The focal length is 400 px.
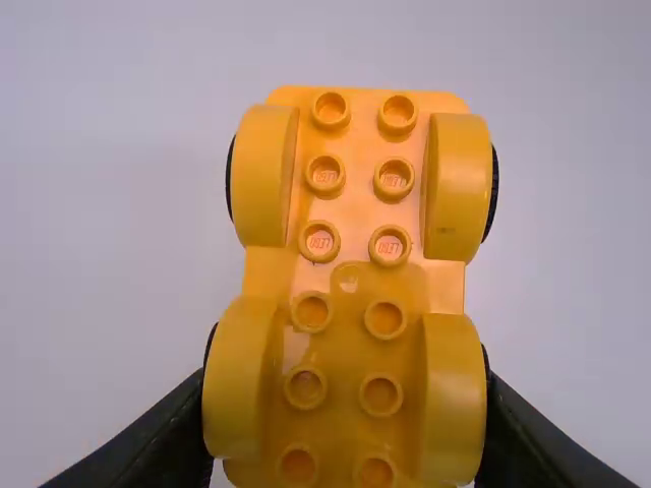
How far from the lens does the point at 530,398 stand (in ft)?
0.626

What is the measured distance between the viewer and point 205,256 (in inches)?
8.64

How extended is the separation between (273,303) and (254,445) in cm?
2.8

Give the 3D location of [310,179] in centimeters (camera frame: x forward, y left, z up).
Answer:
(8.6, 0.5, 1.5)

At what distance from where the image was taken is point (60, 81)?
9.87 inches

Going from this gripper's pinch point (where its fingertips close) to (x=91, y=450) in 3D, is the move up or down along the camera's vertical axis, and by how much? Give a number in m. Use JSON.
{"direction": "down", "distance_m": 0.072}

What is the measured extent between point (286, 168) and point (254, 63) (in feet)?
0.607

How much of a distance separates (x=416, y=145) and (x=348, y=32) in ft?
0.589

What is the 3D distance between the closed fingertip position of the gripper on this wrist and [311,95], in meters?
0.072

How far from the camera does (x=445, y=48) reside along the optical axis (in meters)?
0.229

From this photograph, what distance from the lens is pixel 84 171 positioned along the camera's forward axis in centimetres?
23.7

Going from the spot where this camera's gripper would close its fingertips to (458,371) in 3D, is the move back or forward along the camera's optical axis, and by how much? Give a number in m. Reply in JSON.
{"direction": "back", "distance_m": 0.023}

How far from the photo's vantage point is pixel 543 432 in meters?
0.064

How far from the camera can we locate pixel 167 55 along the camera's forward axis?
246mm

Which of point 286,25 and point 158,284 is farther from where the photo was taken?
point 286,25

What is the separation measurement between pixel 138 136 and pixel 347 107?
0.636 ft

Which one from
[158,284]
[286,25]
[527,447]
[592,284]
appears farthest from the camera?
[286,25]

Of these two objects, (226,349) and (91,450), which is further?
(91,450)

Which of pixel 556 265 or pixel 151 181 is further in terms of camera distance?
pixel 151 181

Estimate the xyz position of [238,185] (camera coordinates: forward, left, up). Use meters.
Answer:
(0.082, 0.020, 0.013)

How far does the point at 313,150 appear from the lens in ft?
0.301

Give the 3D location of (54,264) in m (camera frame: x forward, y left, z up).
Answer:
(0.228, 0.162, -0.010)

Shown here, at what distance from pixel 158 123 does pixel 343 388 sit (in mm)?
216

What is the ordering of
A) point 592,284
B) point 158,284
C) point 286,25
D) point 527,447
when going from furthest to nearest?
point 286,25
point 158,284
point 592,284
point 527,447

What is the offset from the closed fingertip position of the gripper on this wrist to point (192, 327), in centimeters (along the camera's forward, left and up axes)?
(11.8, 7.7, -0.9)

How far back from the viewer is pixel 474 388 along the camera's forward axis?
7.1 cm
